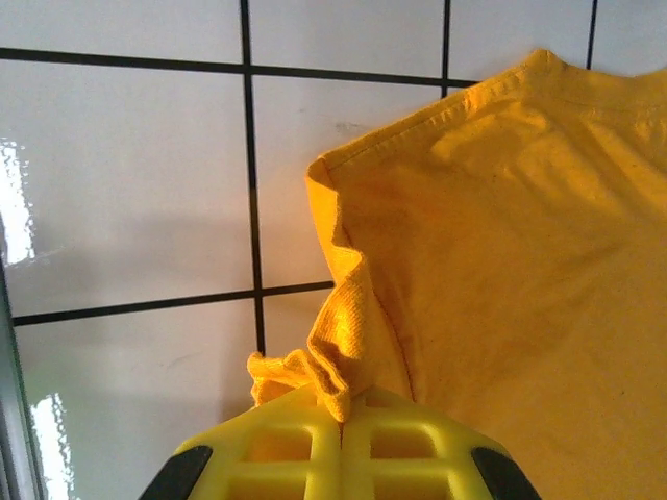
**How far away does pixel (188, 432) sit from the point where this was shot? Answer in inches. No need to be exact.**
Depth: 8 inches.

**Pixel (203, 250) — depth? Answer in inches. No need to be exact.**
Roughly 7 inches from the viewpoint.

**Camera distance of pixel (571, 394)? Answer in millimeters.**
Its depth is about 271 millimeters.

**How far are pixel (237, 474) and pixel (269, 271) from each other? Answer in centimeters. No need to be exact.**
roughly 14 centimeters

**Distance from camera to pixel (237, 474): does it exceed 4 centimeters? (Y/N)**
Y.

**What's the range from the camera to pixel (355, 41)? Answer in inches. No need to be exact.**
Depth: 7 inches.

